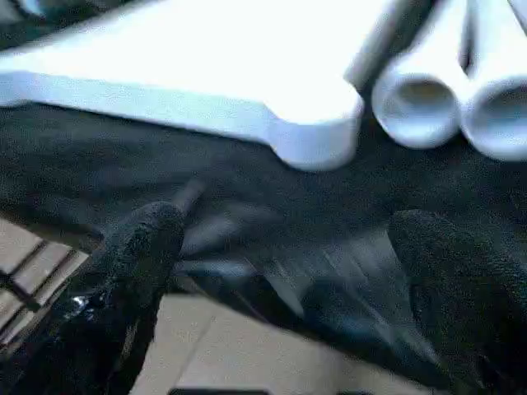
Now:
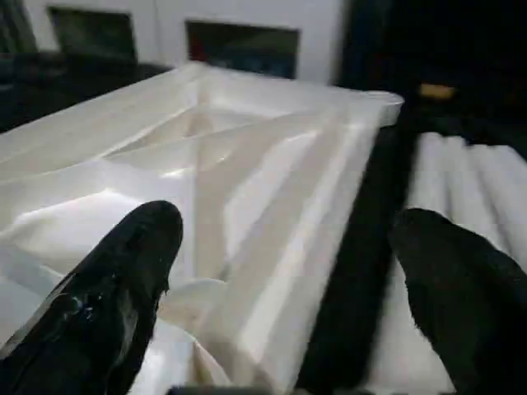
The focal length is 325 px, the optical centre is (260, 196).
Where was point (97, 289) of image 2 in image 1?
on the gripper
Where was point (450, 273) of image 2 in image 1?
on the gripper
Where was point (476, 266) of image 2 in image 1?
on the gripper
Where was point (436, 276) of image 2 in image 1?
on the gripper
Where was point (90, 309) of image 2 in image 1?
on the gripper
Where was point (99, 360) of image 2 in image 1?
on the gripper
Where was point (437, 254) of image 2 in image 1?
on the gripper
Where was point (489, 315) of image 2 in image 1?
on the gripper
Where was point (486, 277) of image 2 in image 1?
on the gripper
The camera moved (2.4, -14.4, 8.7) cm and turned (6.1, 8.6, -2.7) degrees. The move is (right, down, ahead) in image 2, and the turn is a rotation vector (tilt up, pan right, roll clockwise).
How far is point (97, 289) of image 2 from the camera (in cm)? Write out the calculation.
Match in image 1: it moves with the camera, so can't triangulate
Depth by eye ≈ 6.1 cm
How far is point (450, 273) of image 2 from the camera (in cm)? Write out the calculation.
Match in image 1: it moves with the camera, so can't triangulate
Depth by eye ≈ 7.3 cm
